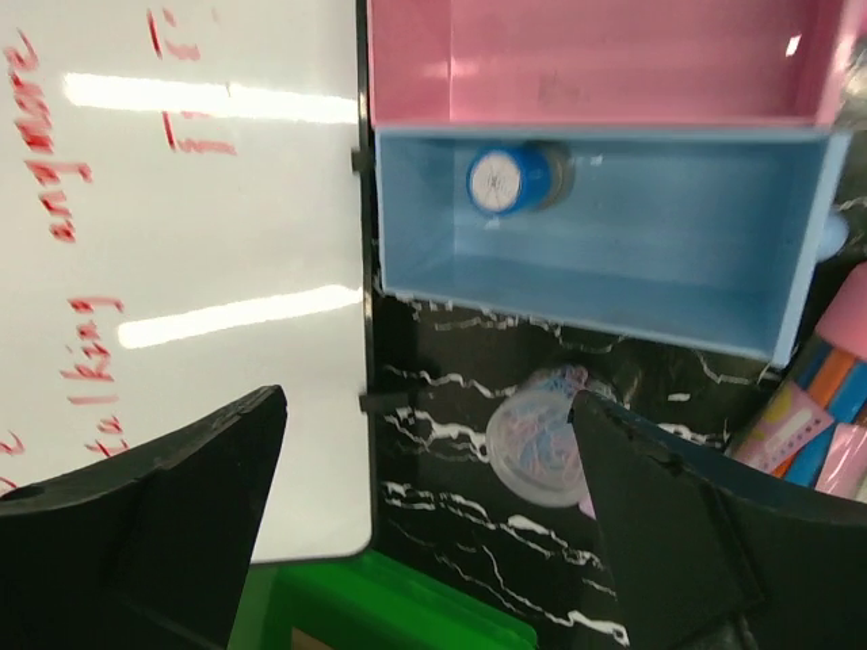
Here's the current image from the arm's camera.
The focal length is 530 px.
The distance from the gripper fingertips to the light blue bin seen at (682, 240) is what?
Roughly 16.4 centimeters.
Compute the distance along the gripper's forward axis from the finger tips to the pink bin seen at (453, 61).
Roughly 20.0 centimeters.
